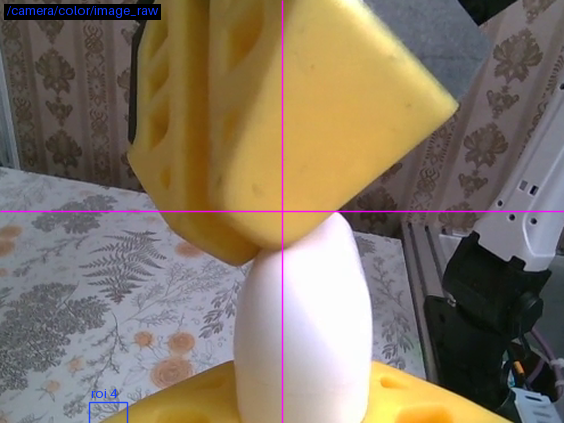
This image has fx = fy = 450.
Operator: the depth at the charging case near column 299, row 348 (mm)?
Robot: 60 mm
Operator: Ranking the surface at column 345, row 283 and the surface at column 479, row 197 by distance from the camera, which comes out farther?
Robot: The surface at column 479, row 197
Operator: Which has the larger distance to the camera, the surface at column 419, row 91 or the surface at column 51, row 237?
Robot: The surface at column 51, row 237
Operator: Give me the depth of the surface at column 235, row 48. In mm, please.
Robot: 72 mm
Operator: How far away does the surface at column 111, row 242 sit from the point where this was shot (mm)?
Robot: 604 mm
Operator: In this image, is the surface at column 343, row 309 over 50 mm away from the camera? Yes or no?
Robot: Yes
